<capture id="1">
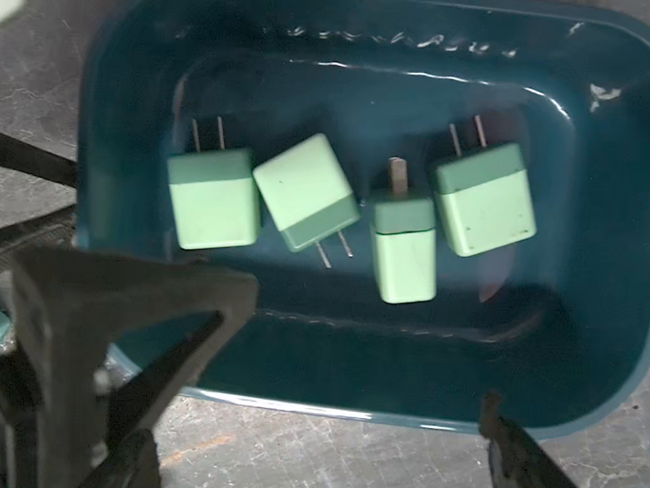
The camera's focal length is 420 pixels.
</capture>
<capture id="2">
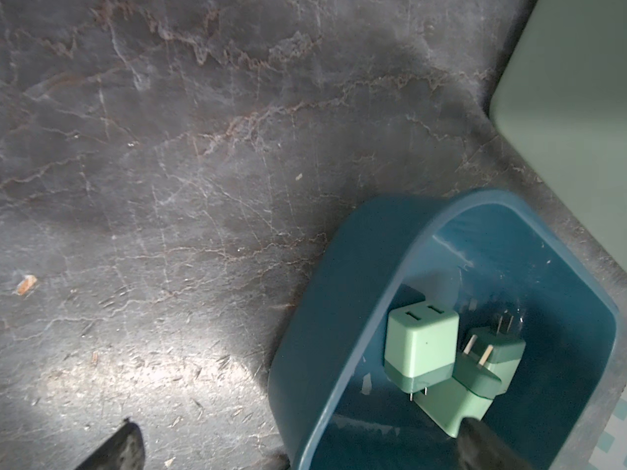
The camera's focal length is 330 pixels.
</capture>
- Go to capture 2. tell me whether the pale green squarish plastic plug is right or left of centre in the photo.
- Right
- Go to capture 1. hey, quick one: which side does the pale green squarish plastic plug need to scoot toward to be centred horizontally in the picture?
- Right
